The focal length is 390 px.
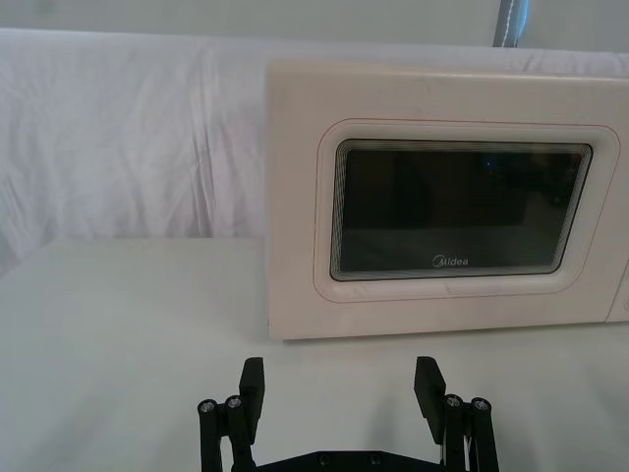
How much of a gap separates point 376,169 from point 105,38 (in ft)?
1.64

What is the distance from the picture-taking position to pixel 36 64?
0.56 metres

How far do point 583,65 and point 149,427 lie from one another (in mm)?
815

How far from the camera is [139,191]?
648 mm

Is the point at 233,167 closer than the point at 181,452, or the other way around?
the point at 181,452

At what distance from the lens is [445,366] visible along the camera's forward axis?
1.174 feet

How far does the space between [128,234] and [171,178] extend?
0.13 metres

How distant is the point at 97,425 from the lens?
29.6 centimetres

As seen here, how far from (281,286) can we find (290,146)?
0.12 m

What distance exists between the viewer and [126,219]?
0.66 meters

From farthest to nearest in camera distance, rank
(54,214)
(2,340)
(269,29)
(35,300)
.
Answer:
(269,29), (54,214), (35,300), (2,340)

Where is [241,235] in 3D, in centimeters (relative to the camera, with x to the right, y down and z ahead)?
(-13.5, -0.3, 69.7)

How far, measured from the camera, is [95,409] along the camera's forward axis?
30.9 centimetres

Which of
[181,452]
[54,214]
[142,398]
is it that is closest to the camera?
[181,452]

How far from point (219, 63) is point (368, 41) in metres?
0.38

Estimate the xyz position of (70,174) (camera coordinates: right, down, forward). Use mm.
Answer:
(-397, -101, 621)

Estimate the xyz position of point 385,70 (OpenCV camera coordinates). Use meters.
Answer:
(0.050, -0.121, 0.282)

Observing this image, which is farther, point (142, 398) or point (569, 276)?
point (569, 276)

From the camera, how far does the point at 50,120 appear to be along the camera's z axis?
0.59 meters

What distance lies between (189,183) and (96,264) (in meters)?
0.20

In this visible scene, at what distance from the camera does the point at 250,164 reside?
2.152 ft

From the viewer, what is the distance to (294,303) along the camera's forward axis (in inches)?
13.76

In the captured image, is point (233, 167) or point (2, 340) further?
point (233, 167)
